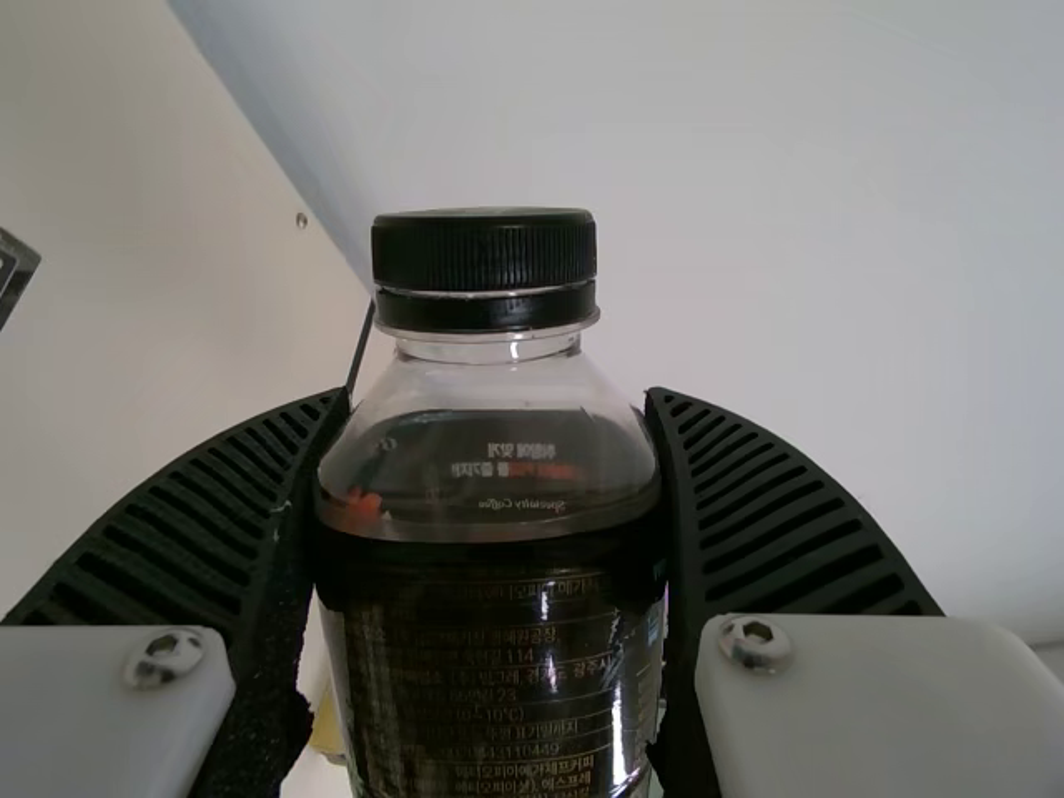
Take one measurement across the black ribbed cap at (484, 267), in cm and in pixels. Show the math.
Real size ≈ 1.8 cm
Endpoints: (484, 208), (484, 331)
Size in pixels = 331 − 208 = 123 px
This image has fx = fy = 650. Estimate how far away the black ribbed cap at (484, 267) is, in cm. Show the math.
Depth = focal length × real size / size in pixels = 650 × 1.8 / 123 = 9.5 cm
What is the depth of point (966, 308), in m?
0.65
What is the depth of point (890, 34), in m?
0.45
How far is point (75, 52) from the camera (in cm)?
38.6
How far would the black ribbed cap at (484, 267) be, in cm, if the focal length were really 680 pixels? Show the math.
Depth = focal length × real size / size in pixels = 680 × 1.8 / 123 = 10.0 cm
